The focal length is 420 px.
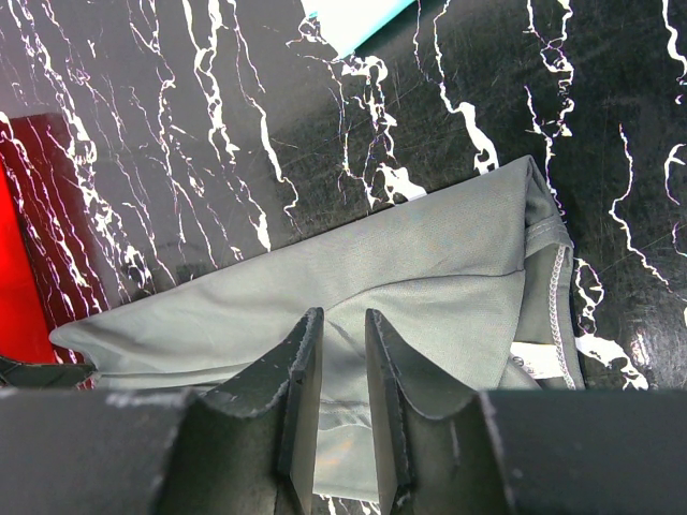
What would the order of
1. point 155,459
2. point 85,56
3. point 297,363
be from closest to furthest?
point 155,459, point 297,363, point 85,56

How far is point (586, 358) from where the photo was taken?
0.23 metres

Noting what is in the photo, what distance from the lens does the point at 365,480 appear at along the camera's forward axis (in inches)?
13.81

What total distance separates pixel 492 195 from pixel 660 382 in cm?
13.2

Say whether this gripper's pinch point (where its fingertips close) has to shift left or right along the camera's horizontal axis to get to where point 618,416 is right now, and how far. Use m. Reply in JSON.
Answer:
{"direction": "right", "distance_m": 0.023}

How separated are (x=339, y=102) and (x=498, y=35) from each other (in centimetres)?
10.1

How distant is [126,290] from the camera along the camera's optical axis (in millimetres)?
461

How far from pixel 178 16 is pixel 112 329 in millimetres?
347

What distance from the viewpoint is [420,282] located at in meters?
0.26

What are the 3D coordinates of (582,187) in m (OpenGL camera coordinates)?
(0.120, 0.038, -0.213)

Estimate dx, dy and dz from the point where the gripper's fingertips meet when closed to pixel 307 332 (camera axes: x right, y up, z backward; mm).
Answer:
(-9, 0, 32)

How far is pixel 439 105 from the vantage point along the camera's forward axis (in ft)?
0.78

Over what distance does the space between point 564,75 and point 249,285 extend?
26.6cm

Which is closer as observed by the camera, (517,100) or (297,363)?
(297,363)

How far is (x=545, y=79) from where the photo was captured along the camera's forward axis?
0.21m

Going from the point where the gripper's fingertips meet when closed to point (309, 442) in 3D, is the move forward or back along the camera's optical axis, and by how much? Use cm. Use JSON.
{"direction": "back", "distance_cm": 6.7}

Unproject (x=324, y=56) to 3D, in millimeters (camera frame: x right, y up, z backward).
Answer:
(-15, 131, -266)

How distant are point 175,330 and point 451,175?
314mm

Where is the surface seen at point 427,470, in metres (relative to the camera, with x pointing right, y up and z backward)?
(0.009, -0.024, -0.047)

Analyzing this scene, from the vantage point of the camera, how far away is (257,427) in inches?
1.75

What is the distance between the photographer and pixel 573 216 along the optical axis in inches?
8.61

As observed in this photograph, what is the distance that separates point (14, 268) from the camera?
55.0cm

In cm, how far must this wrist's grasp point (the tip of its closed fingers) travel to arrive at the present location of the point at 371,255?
13.7

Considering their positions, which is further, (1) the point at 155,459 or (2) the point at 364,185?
(2) the point at 364,185

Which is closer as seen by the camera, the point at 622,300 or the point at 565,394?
the point at 565,394

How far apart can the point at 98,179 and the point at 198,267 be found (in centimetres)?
15.7

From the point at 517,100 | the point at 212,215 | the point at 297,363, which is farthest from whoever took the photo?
the point at 212,215
